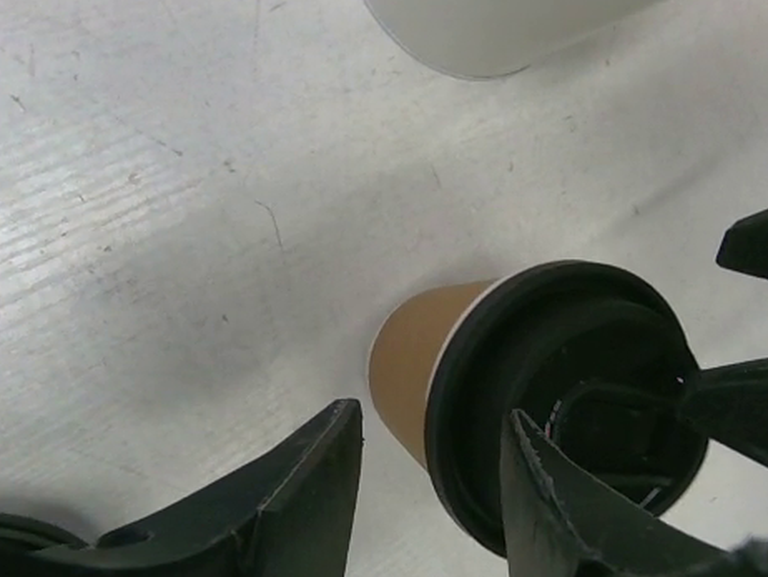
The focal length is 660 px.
1. Should someone behind the camera, looking the same way, grab the black lid with their left or right hand if they want to reach across their body?
left
2. Pushing it toward the image centre, which direction does the black lid go: left or right?
left
